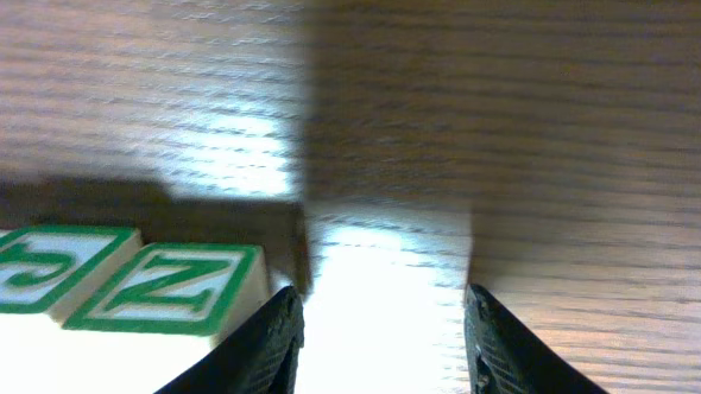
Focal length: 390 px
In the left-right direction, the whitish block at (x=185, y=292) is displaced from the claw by 3.8 cm left.
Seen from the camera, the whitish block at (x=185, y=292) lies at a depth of 7.7 cm.
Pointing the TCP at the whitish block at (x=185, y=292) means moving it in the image up.
